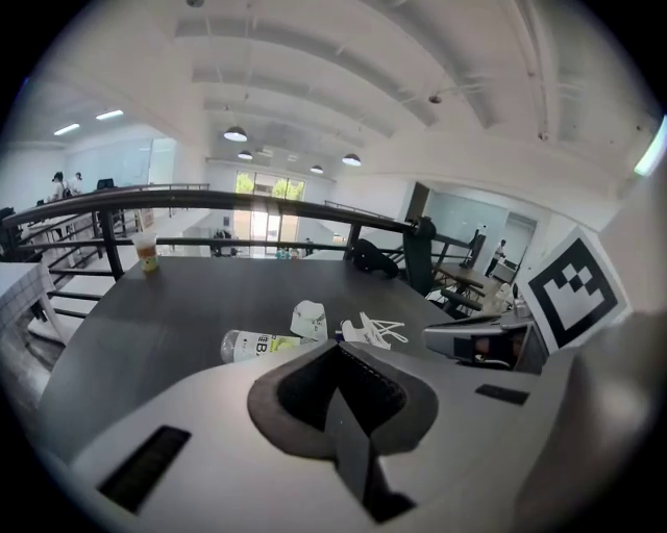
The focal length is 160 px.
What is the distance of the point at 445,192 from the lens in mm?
4530

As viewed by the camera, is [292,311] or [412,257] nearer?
[292,311]

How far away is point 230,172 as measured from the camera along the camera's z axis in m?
5.07

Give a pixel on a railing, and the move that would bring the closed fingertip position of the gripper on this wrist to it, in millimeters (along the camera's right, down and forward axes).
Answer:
[207, 198], offset (-561, -334, 430)

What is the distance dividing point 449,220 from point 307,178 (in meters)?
5.79

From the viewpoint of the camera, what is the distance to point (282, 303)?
1.455 feet

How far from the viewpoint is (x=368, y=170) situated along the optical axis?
5110 mm

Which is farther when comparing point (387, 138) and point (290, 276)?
point (387, 138)

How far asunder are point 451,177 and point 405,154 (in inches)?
63.97

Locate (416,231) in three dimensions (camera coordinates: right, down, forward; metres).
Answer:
(0.551, -0.220, 1.013)

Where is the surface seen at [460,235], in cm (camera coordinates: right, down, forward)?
(403.5, -90.4, 435.4)

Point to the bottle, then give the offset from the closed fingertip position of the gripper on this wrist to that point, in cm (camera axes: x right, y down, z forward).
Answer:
(261,343), offset (-13.6, 8.2, 12.6)

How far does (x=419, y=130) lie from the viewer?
331.7 centimetres

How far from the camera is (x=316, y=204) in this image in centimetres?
80.3

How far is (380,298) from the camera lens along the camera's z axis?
0.60 meters

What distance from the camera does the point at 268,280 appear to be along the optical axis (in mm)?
530

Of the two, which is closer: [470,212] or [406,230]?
[406,230]

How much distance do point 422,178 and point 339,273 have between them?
424.9 cm

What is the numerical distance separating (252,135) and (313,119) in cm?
230.2

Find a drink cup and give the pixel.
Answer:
(145, 252)
